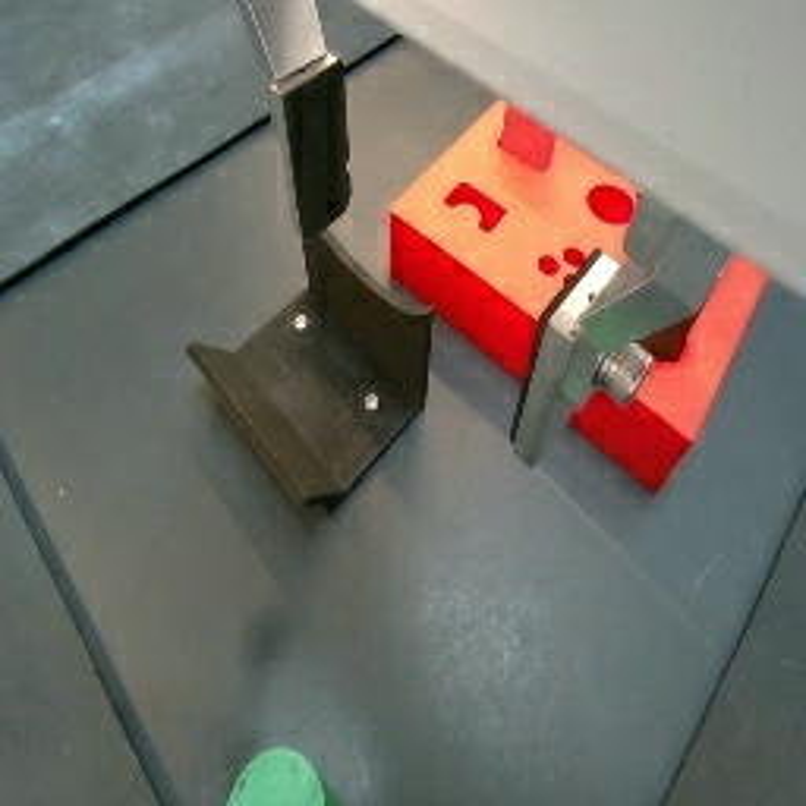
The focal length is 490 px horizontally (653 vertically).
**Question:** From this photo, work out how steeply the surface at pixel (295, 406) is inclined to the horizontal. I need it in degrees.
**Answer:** 0

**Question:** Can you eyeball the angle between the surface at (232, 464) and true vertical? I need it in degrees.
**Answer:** 90

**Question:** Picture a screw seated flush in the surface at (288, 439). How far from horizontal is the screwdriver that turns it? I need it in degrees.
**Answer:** 40

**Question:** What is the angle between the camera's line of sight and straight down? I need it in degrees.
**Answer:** 34

